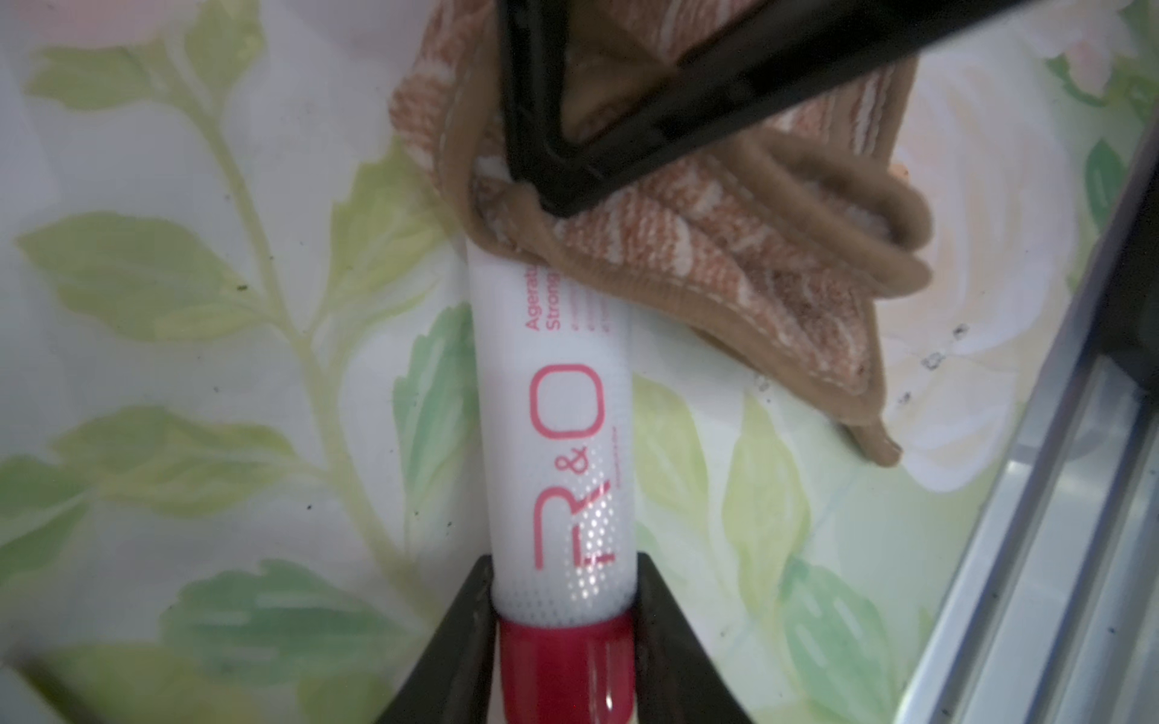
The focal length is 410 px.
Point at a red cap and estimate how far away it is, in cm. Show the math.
Position in the image: (565, 670)
Opposite edges: (500, 672), (633, 667)
Size in pixels = √((633 − 500)² + (672 − 667)²) = 133 px
True size ≈ 2.7 cm
Depth = focal length × true size / size in pixels = 410 × 2.7 / 133 = 8.3 cm
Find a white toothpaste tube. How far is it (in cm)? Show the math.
Position in the image: (549, 327)
Opposite edges: (487, 487), (632, 477)
Size in pixels = √((632 − 487)² + (487 − 477)²) = 145 px
True size ≈ 3.1 cm
Depth = focal length × true size / size in pixels = 410 × 3.1 / 145 = 8.8 cm
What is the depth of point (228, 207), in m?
0.094
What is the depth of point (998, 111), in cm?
14.1
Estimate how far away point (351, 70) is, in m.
0.102
